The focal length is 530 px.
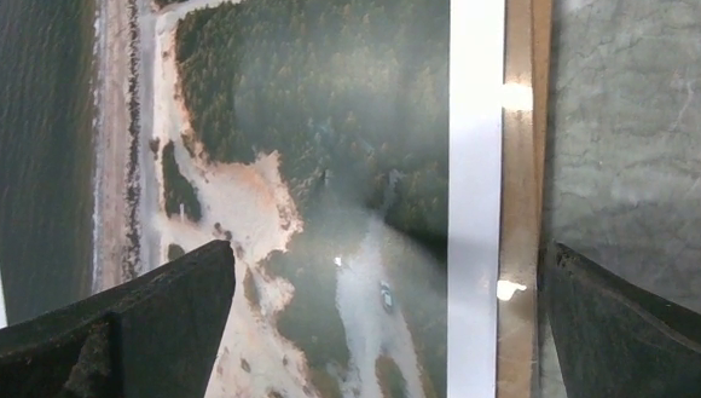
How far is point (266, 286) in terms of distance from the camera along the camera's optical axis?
203 millimetres

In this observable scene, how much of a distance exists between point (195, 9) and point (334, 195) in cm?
8.9

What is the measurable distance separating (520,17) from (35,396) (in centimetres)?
13.2

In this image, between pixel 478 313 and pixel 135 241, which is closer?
pixel 478 313

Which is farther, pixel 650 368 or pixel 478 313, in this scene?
pixel 478 313

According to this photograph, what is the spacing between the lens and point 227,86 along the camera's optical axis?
0.20 meters

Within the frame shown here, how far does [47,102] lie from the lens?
259 millimetres

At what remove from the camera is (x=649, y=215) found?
0.13 m

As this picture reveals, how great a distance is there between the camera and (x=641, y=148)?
0.13m

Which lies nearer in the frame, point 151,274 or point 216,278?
point 151,274

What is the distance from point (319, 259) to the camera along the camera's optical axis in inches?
7.36

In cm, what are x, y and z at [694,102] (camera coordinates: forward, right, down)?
(12.1, 8.5, -2.4)

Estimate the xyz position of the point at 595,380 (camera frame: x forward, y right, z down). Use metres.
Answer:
(0.103, 0.050, 0.037)

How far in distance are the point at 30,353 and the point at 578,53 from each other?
0.13 metres

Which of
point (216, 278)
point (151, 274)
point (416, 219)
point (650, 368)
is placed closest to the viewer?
point (650, 368)

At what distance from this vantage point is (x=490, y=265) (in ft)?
0.50

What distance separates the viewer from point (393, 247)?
0.557 feet

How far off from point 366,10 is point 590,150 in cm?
7.9

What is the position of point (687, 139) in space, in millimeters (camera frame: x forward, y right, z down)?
(123, 85, -15)

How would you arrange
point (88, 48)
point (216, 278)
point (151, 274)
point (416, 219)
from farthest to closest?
point (88, 48) → point (416, 219) → point (216, 278) → point (151, 274)

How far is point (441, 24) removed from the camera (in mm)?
149

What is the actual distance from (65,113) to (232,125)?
103 millimetres

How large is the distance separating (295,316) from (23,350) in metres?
0.12
